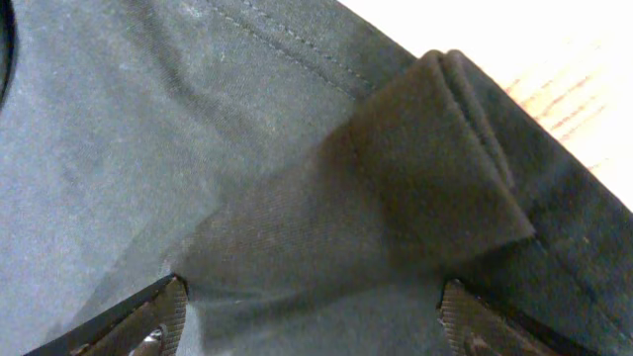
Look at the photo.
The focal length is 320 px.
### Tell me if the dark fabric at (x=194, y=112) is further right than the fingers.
No.

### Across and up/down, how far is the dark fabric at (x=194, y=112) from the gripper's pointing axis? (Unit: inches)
1.7 to the left / 1.8 up

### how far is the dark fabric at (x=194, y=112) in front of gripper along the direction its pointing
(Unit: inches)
1.6

